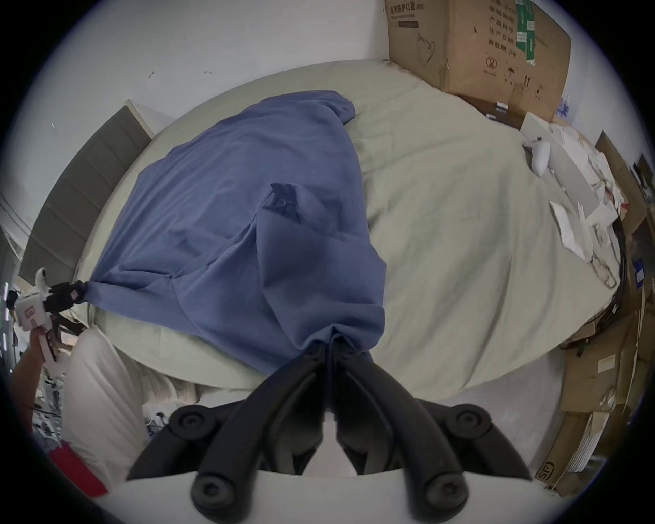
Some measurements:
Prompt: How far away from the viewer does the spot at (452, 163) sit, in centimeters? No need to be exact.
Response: Roughly 20 cm from the viewpoint.

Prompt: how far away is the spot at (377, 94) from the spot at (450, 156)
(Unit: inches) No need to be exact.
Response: Roughly 10 in in a straight line.

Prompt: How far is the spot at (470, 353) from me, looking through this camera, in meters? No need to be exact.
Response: 0.12 m from the camera.

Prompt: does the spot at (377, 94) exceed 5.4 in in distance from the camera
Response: yes

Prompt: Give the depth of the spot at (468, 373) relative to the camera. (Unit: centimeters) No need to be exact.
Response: Estimated at 11 cm.

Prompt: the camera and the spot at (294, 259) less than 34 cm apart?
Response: yes

